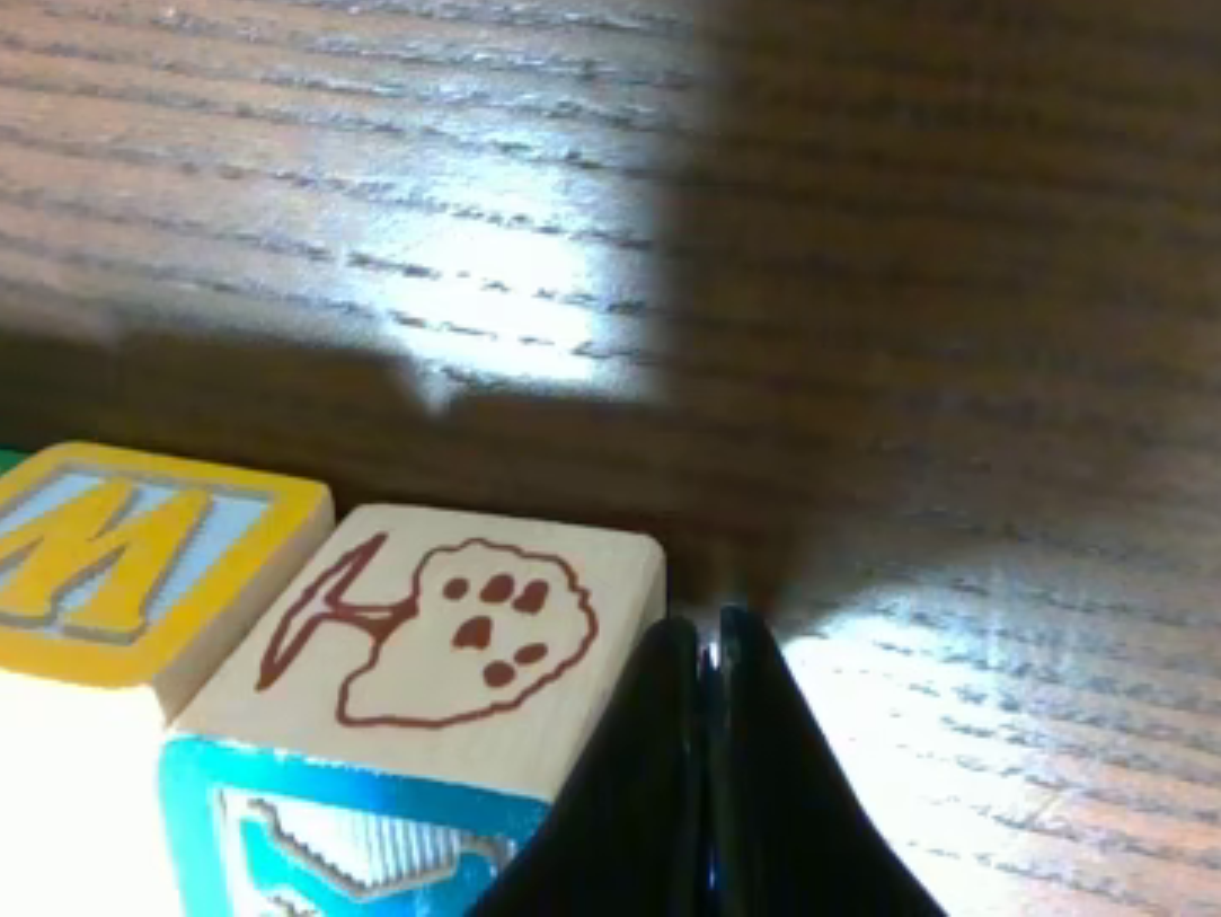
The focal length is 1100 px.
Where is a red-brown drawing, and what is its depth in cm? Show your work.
Position in the image: (485, 631)
Opposite edges: (279, 623), (590, 644)
Span in the image = sqrt((590 - 279)**2 + (644 - 623)**2) = 312 px
Actual span ~ 2.5 cm
Depth = focal length * actual span / span in the image = 1100 * 2.5 / 312 = 8.8 cm
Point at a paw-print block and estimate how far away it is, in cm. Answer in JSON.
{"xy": [380, 732], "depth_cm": 8.0}
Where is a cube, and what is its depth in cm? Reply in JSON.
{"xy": [5, 658], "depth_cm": 8.1}
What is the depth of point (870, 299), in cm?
8.7
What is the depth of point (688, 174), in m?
0.086
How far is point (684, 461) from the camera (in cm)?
9.5
